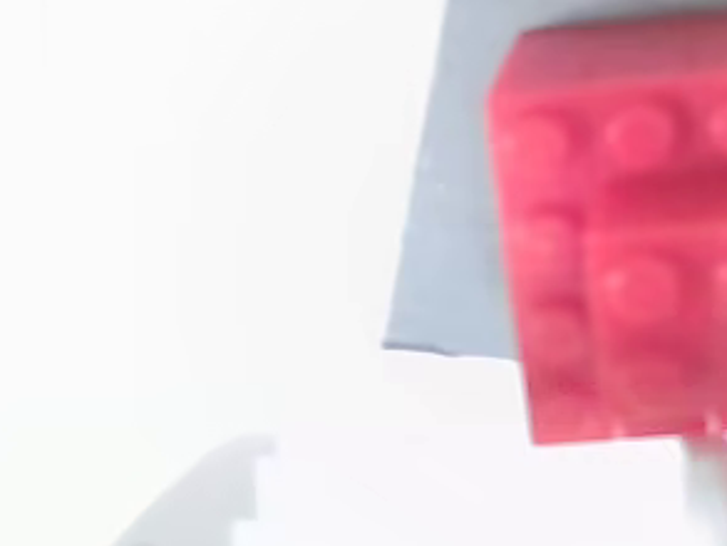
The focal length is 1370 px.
### Work out which of point x=552, y=112 and point x=28, y=38 is closer to the camera.
point x=552, y=112

### Which is closer: point x=527, y=505, point x=651, y=130?
point x=651, y=130

### Nearer to camera: point x=564, y=519, or point x=512, y=11?
point x=512, y=11

### the depth at point x=83, y=232 (m)?
approximately 0.140 m

